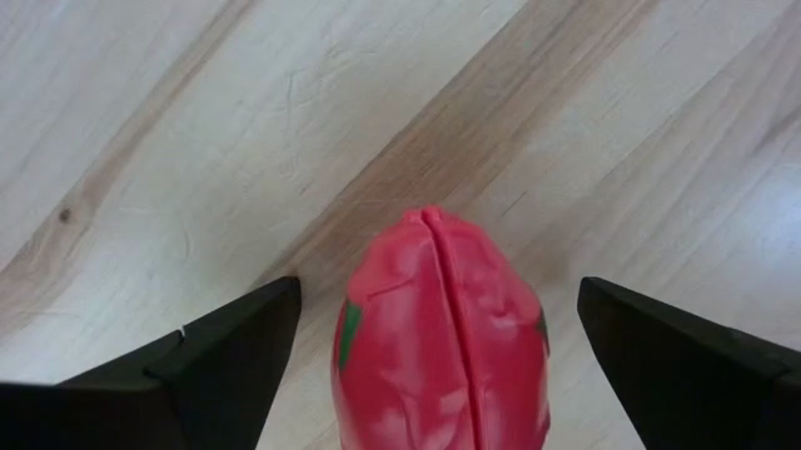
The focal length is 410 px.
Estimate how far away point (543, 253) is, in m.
0.110
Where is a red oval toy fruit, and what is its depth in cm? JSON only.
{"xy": [438, 364], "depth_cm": 7.1}
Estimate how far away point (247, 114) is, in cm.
9.4
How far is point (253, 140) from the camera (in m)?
0.096
